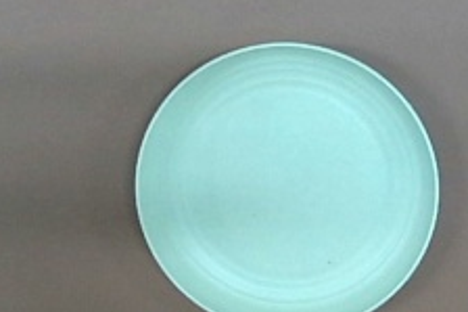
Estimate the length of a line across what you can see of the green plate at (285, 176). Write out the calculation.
Physical span ≈ 22.3 cm
Opposite edges: (136, 189), (437, 189)
Span in the image = 437 − 136 = 301 px
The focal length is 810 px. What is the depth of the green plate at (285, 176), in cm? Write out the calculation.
Depth = focal length × physical span ÷ span in the image = 810 × 22.3 ÷ 301 = 60.0 cm
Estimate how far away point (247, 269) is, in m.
0.627
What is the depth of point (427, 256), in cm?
62.8
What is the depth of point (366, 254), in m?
0.618
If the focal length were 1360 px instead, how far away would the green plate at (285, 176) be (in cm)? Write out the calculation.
Depth = focal length × physical span ÷ span in the image = 1360 × 22.3 ÷ 301 = 100.8 cm
